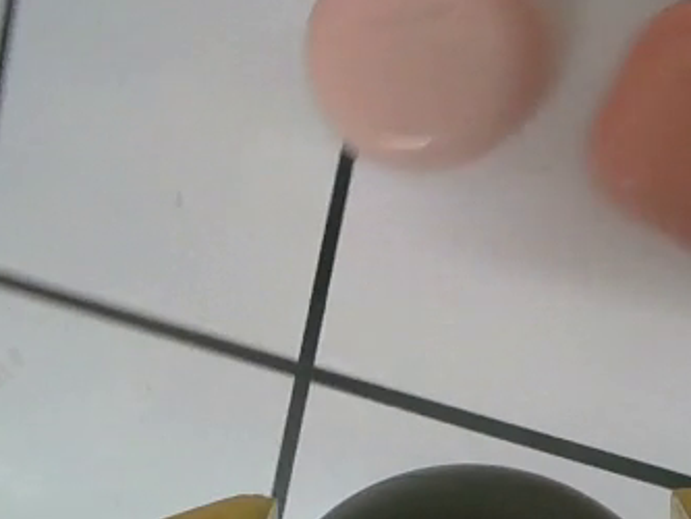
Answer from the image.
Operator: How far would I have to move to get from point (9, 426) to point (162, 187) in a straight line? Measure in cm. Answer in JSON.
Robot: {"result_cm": 7.8}
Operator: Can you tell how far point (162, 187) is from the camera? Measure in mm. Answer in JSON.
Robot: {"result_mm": 207}
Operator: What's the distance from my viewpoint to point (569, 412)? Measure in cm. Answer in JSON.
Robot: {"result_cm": 17.1}
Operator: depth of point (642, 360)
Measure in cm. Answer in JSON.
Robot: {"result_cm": 16.5}
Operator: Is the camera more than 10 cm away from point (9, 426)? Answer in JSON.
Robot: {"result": true}
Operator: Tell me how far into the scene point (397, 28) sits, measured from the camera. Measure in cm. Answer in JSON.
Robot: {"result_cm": 16.2}
